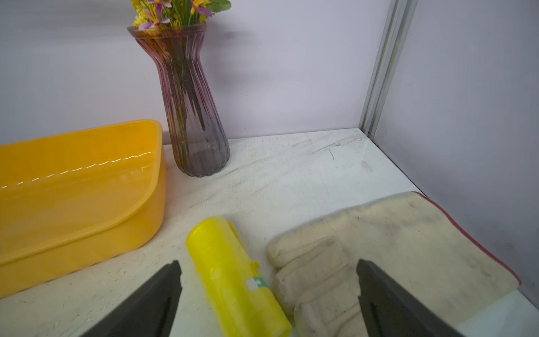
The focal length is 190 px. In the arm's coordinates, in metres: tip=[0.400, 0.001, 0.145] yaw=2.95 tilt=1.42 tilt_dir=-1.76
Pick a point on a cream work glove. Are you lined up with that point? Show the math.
Cream work glove: pixel (379, 247)
Going straight down, the gripper lands at: (271, 333)
Offset right in the image ≈ 0.131 m
Offset up in the image ≈ 0.086 m
Image right, in the arm's axes = (cos(yaw), sin(yaw)) = (cos(2.95), sin(2.95)) = (-0.982, 0.190)
Image up, in the arm's axes = (-sin(yaw), cos(yaw)) = (-0.190, -0.982)
Move = offset right * image right + offset up * image up = 0.131 * (-0.982, 0.190) + 0.086 * (-0.190, -0.982) = (-0.145, -0.060) m
Target = tip + move = (0.400, 0.001) + (-0.145, -0.060) = (0.255, -0.059) m
Length of the move = sqrt((-0.145)^2 + (-0.060)^2) = 0.157 m
Lined up (within 0.02 m)? 0.157 >= 0.02, so no
